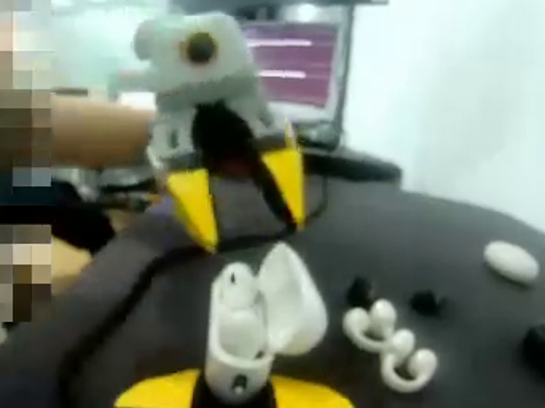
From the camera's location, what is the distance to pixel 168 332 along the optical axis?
0.467ft

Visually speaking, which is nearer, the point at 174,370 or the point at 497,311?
the point at 174,370

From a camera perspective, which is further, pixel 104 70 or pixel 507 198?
pixel 104 70

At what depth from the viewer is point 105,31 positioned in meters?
2.141

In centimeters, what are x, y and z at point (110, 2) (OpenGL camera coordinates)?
(-121.8, 162.7, -209.9)

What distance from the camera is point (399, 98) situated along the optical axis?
1305 millimetres

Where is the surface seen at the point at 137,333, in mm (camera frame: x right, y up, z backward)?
(-60, -59, -136)

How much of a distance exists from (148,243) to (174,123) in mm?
91

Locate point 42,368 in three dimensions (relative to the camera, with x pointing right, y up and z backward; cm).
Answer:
(-8.9, -6.5, -9.8)

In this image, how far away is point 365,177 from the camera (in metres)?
1.312

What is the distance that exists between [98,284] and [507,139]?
848 millimetres

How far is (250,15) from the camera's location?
2.606 feet

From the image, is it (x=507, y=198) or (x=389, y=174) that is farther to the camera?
(x=389, y=174)

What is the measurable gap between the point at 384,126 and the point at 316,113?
91.8cm

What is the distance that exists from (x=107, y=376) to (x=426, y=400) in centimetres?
13.1

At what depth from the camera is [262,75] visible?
0.788 metres

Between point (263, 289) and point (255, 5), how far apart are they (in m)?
0.773

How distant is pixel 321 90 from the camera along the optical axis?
0.702 metres

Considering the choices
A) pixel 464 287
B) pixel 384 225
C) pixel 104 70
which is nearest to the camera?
pixel 464 287

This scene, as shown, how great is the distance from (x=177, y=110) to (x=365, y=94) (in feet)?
5.519

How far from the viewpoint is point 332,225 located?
13.98 inches

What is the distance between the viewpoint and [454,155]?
2.977 ft

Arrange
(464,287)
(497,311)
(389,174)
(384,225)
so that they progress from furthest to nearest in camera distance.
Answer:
(389,174) → (384,225) → (464,287) → (497,311)
